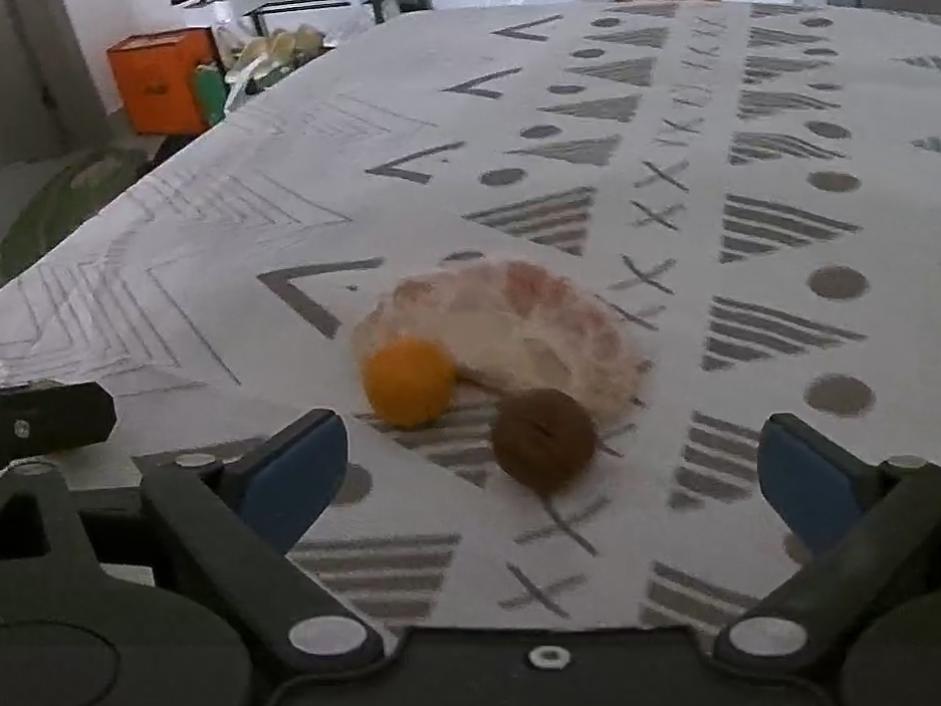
- Quick check: width of the small orange at (408, 382)?
- About 26mm.
